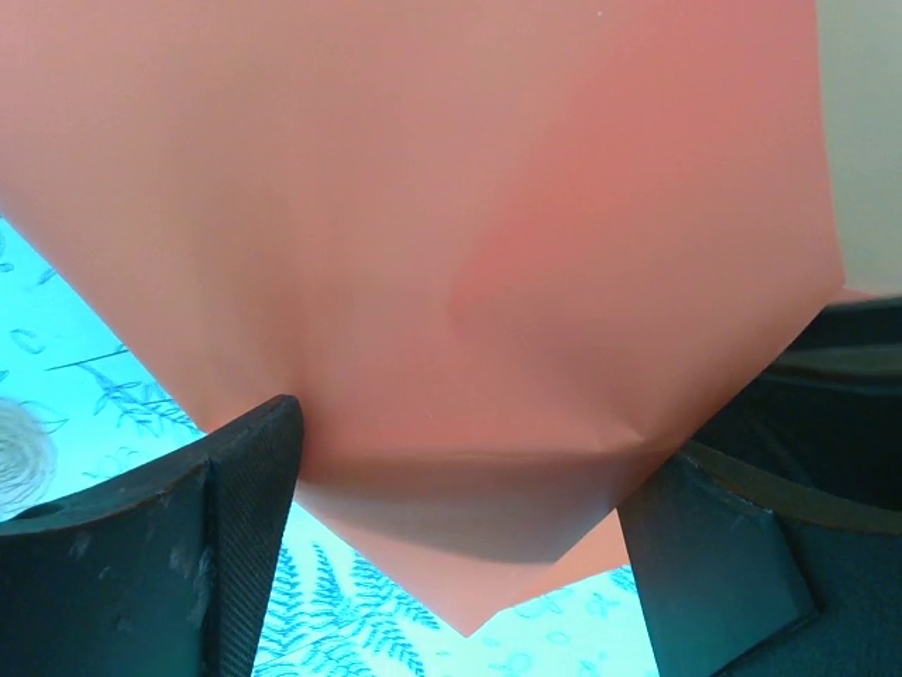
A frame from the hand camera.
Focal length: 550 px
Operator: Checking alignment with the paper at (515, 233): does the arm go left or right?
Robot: Right for the paper at (515, 233).
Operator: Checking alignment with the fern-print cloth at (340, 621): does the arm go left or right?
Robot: Left for the fern-print cloth at (340, 621).
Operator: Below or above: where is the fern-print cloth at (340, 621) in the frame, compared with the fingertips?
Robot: The fern-print cloth at (340, 621) appears below the fingertips in the frame.
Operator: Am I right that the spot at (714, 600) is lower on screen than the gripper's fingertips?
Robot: Yes.
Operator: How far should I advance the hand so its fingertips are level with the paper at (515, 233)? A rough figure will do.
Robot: The paper at (515, 233) is 3 cm ahead.
